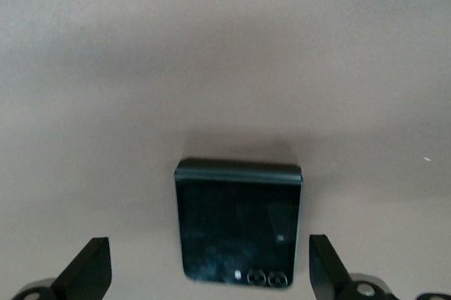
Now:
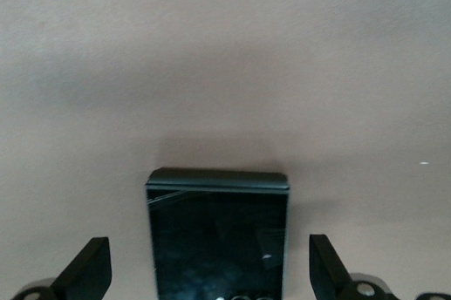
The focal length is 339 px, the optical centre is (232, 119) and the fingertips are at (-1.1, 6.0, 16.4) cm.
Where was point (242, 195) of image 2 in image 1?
[260, 185]
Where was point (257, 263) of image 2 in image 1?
[272, 243]
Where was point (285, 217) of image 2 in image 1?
[298, 204]
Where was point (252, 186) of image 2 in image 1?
[269, 177]
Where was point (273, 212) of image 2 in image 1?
[287, 199]
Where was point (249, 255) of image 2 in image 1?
[265, 235]
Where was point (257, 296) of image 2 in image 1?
[271, 272]
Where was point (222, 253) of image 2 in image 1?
[240, 233]
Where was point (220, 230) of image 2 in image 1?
[240, 213]
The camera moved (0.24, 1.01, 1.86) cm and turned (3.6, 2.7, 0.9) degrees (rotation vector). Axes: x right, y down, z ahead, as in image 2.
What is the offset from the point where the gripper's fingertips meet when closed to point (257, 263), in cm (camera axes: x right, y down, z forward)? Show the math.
Match in image 1: (272, 243)
Lens distortion: small
Without the rotation = (272, 243) rotated by (-3.6, -2.7, -0.9) degrees = (259, 267)
Shift in y = 267 - 263 = 4 px, too small to triangulate
Depth ≈ 17.6 cm
Right of the camera = (x - centre x) · depth / focal length = (257 - 232) · 17.6 / 339 = 1.3 cm
Down from the camera = (y - centre y) · depth / focal length = (263 - 119) · 17.6 / 339 = 7.5 cm
Offset = (right, down, depth) - fingertips = (1.3, 7.5, 17.6) - (-1.1, 6.0, 16.4) = (2.4, 1.5, 1.2) cm
If I closed now, would that point be between the fingertips? maybe
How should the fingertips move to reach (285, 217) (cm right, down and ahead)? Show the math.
Match in image 1: (298, 204)
Lens distortion: small
Without the rotation = (298, 204) rotated by (-3.6, -2.7, -0.9) degrees = (284, 225)
Shift in y = 225 - 217 = 8 px, too small to triangulate
Depth ≈ 16.6 cm
Right of the camera = (x - centre x) · depth / focal length = (285 - 232) · 16.6 / 339 = 2.6 cm
Down from the camera = (y - centre y) · depth / focal length = (217 - 119) · 16.6 / 339 = 4.8 cm
Offset = (right, down, depth) - fingertips = (2.6, 4.8, 16.6) - (-1.1, 6.0, 16.4) = (3.7, -1.2, 0.2) cm
If I closed now, would that point be between the fingertips? maybe
